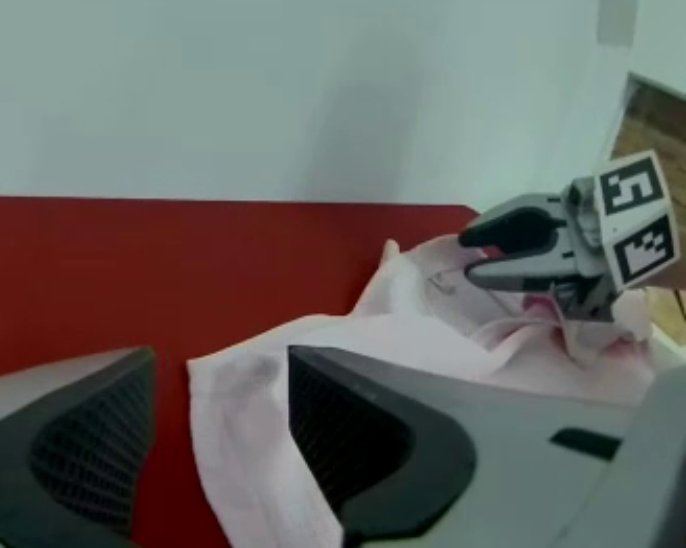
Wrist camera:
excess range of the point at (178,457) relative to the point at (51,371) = 5.7 centimeters
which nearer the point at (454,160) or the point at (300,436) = the point at (300,436)
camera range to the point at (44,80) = 13.5 centimeters
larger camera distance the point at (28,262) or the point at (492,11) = the point at (492,11)
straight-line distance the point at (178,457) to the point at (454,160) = 64.8 centimeters
